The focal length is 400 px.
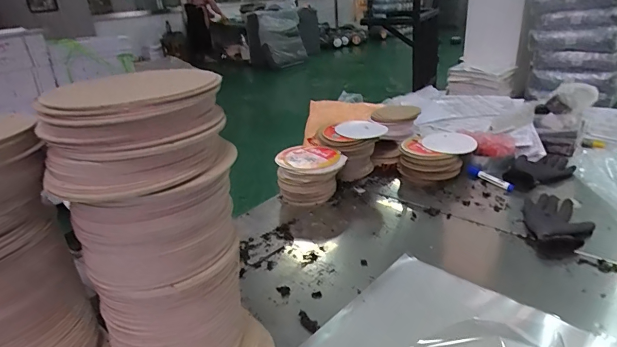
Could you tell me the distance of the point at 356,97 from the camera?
1.738m

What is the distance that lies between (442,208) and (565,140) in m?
0.488

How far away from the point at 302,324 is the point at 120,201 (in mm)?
388

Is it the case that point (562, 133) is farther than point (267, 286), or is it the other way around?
point (562, 133)

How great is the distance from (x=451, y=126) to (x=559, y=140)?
31.5 cm

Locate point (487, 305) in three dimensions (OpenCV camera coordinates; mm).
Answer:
(261, 192, 588)

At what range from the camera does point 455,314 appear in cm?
58.2

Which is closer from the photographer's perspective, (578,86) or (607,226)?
(607,226)

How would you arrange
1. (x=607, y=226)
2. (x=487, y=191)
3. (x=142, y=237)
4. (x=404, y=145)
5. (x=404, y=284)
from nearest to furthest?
1. (x=142, y=237)
2. (x=404, y=284)
3. (x=607, y=226)
4. (x=487, y=191)
5. (x=404, y=145)

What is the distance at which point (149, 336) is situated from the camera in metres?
0.427

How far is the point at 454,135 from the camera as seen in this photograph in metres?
1.104

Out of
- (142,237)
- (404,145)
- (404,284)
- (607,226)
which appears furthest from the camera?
(404,145)

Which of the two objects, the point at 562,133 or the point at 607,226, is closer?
the point at 607,226

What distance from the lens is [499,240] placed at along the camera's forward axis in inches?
31.49

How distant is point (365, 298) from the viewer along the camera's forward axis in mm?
663

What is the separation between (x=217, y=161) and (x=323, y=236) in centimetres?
49.7

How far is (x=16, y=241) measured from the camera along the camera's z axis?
366mm

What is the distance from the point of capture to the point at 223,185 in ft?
1.357

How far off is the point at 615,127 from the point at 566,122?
0.260 metres

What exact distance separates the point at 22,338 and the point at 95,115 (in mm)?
236

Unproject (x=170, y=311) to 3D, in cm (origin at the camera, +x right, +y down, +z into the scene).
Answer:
(-14.2, 14.2, 41.6)

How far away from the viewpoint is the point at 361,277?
2.358 feet

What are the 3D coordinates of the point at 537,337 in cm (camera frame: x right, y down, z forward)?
(30.5, 21.9, 53.8)
